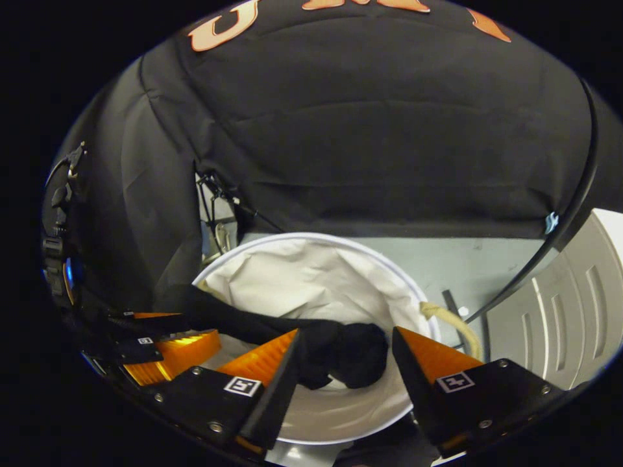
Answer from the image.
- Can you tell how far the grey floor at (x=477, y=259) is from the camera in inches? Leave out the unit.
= 31.2
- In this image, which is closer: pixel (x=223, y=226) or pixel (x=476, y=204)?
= pixel (x=476, y=204)
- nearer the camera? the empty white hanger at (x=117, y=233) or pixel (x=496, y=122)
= no empty white hanger in this image
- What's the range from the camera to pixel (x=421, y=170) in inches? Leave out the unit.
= 26.7
